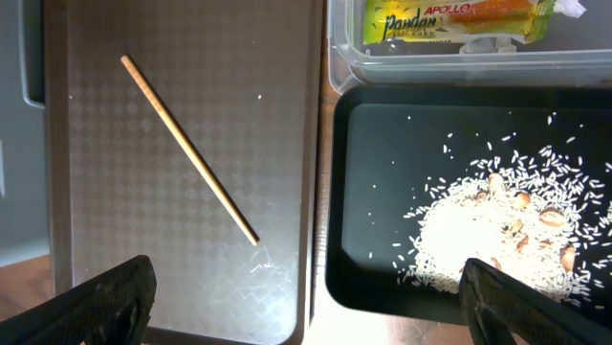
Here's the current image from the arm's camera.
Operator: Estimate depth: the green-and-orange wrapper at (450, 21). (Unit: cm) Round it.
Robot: 24 cm
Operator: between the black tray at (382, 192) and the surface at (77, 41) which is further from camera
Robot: the surface at (77, 41)
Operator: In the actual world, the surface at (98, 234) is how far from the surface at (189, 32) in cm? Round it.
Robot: 25 cm
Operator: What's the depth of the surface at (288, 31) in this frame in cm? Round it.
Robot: 29 cm
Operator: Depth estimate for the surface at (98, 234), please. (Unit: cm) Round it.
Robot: 35 cm
